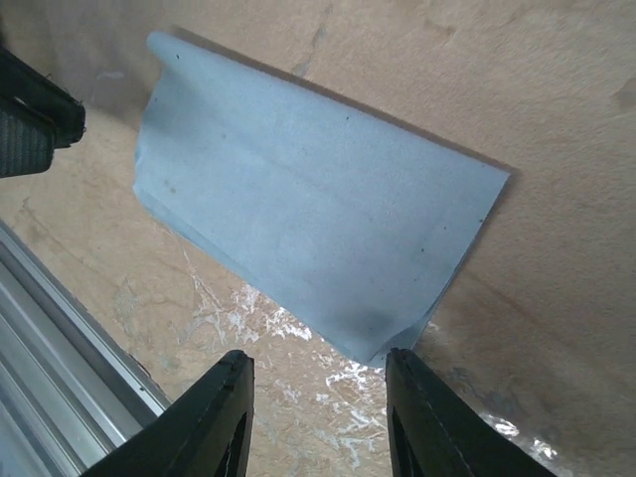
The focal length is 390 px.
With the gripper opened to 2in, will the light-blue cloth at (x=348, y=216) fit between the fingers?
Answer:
no
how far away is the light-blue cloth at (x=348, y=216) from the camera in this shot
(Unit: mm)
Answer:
122
